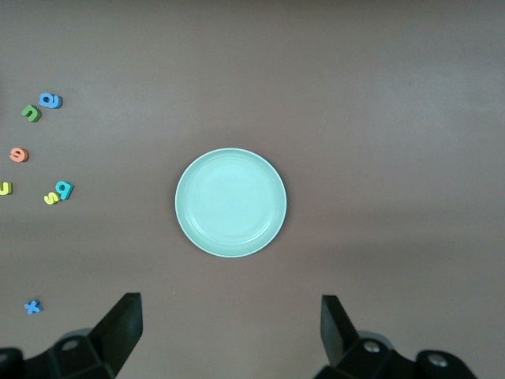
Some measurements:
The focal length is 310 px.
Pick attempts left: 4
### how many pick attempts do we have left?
There are 4 pick attempts left.

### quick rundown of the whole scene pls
A round pale turquoise plate sits near the middle of a plain grey-beige surface. Small colorful letter-shaped pieces are scattered along the left side. Dark gripper parts poke in from the bottom edge, and the right side of the surface is clear.

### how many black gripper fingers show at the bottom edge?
Two

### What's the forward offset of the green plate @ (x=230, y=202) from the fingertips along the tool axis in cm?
roughly 40.1 cm

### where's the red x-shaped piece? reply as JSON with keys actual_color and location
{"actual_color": "blue", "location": "lower left, above the left gripper part"}

